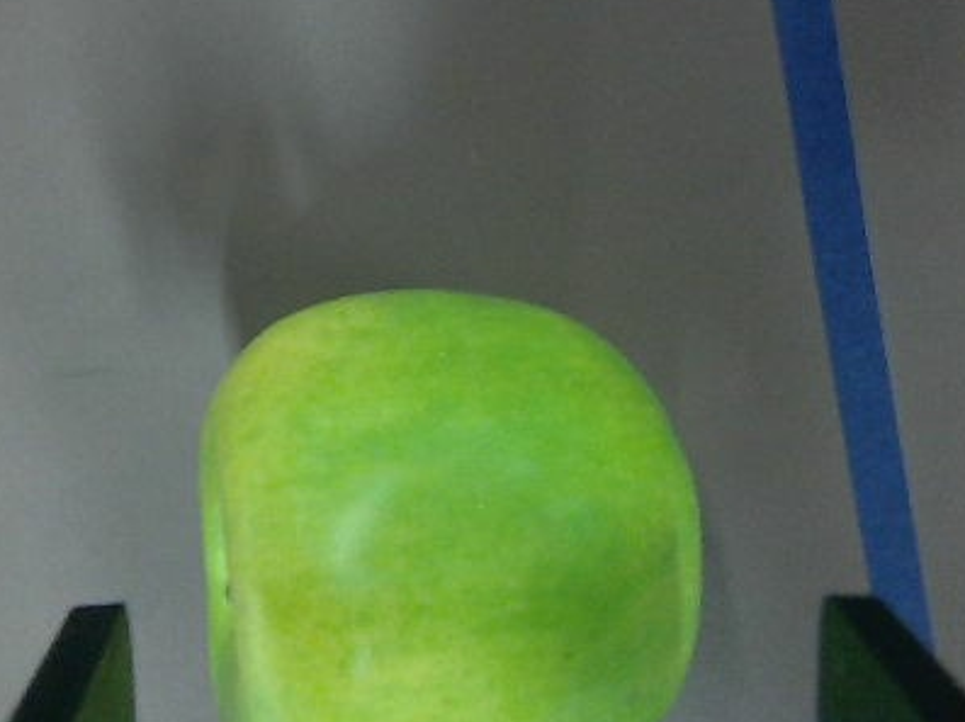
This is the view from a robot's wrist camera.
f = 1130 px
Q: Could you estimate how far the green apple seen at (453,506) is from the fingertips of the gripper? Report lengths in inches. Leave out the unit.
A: 0.7
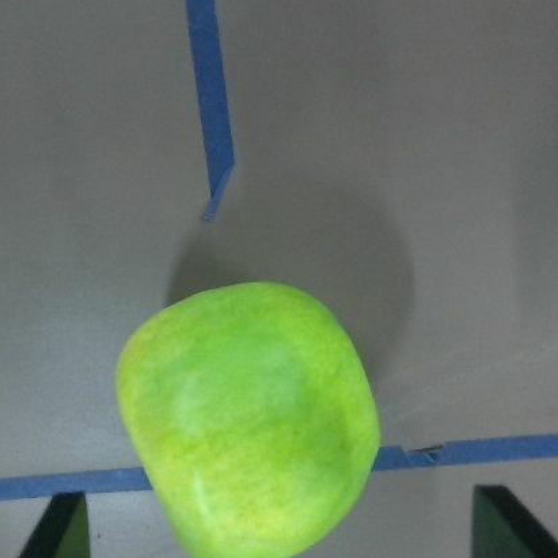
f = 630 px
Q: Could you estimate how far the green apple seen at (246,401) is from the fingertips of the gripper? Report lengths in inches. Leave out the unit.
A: 1.1
